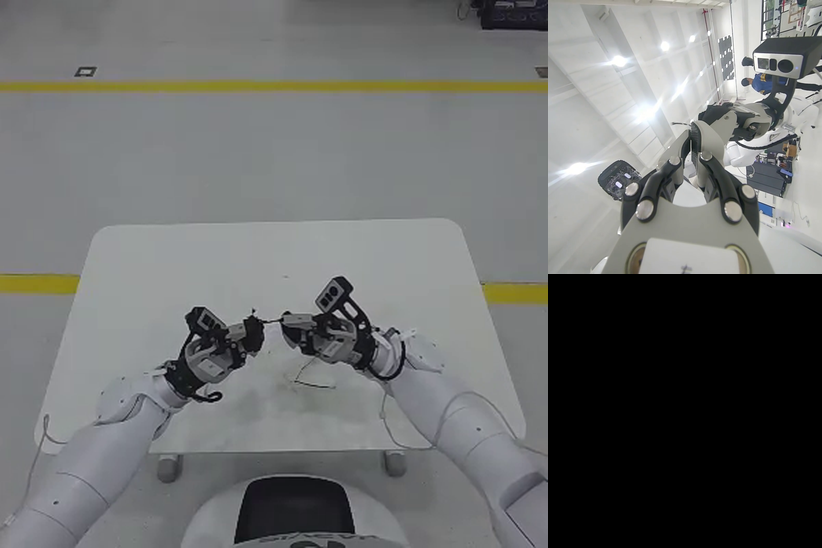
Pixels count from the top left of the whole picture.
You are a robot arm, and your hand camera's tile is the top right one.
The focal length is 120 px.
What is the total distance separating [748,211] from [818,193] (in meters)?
3.304

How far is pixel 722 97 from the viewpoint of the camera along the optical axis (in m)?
7.792

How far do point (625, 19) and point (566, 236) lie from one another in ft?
20.953

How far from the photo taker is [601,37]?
10.864 feet

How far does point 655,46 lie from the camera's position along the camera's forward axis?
4.176 m

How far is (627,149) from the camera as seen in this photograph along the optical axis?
14.238 feet

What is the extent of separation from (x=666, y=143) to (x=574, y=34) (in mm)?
4386

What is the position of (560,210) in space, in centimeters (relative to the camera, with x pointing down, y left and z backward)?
(183.1, 312.8, -321.6)

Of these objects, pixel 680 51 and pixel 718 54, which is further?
pixel 718 54

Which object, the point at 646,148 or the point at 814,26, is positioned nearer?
the point at 814,26

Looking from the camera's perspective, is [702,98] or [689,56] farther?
[702,98]

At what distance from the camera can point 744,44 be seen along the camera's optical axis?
213.27 inches

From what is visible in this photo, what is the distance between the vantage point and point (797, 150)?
3366 millimetres

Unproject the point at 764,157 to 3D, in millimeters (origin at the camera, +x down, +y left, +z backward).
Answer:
(767, -2951, -4232)

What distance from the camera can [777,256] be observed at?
0.873ft

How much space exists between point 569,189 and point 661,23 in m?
6.095

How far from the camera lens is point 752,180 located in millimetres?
4898
